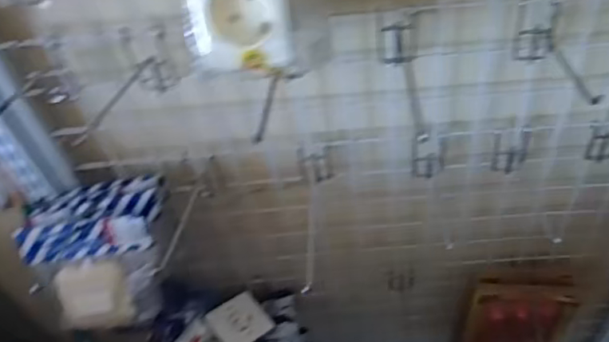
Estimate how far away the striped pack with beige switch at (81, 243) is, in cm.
68.4
